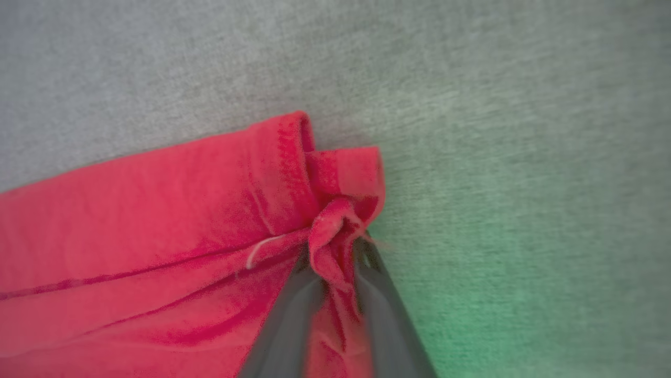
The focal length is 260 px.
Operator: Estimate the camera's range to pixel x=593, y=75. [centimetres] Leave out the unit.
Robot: 7.0
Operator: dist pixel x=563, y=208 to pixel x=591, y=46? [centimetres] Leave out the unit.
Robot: 4.7
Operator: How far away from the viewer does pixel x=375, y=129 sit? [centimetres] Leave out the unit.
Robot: 8.5
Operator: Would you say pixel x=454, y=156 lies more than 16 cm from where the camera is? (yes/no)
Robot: no
